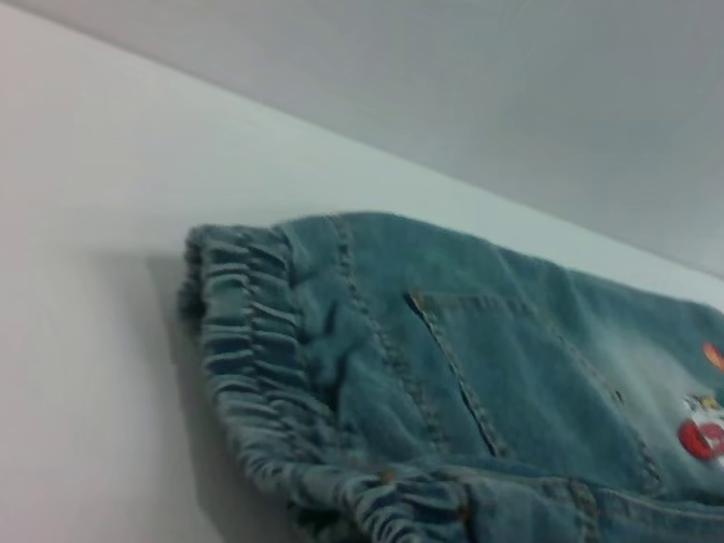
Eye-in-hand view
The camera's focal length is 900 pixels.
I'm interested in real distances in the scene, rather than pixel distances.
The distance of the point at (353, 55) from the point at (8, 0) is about 0.16 m.
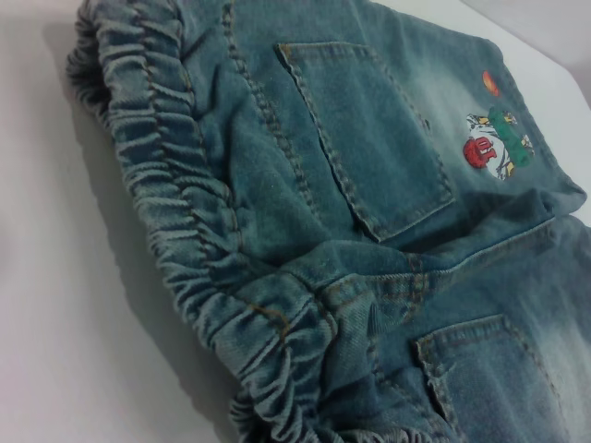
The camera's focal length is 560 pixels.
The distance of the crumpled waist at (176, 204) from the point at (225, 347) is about 0.05 m.
